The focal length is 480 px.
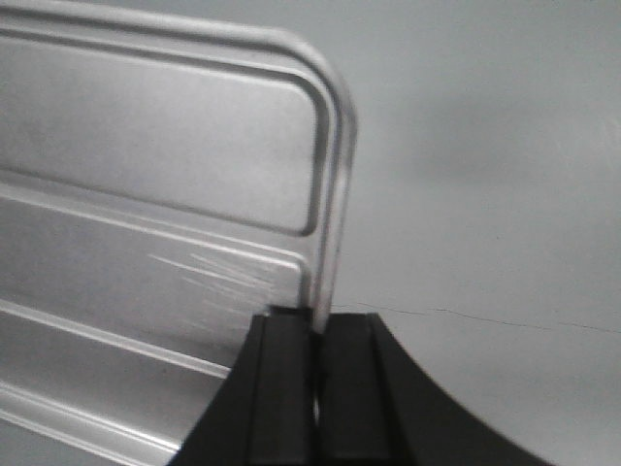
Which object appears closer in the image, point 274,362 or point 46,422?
point 274,362

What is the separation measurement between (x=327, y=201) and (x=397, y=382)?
0.05m

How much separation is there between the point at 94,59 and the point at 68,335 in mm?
84

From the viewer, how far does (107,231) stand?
0.13m

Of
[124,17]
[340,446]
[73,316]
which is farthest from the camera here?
[73,316]

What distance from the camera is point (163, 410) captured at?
0.15m

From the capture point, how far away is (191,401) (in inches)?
5.61

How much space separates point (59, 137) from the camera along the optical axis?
0.13 meters

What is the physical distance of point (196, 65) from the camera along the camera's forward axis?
0.11 meters

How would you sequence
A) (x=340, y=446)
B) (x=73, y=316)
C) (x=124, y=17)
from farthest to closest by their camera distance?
1. (x=73, y=316)
2. (x=124, y=17)
3. (x=340, y=446)

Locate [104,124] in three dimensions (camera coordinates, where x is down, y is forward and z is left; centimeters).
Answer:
(-2.4, 12.4, 5.3)

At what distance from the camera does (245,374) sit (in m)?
0.09

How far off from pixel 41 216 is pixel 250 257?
6.4cm

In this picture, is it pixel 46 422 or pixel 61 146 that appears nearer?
pixel 61 146

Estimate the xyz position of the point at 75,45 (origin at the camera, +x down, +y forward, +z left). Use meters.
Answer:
(-0.042, 0.117, 0.057)

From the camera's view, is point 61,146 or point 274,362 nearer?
point 274,362

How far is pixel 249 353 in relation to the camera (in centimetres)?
9.5

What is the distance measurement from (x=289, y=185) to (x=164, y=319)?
5.7 cm

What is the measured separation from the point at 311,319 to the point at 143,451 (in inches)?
3.32

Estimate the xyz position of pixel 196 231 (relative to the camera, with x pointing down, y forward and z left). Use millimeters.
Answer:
(4, 127, 30)

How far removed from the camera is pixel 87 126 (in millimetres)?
125

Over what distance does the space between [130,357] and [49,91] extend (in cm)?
7.8

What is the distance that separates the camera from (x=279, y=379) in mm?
86
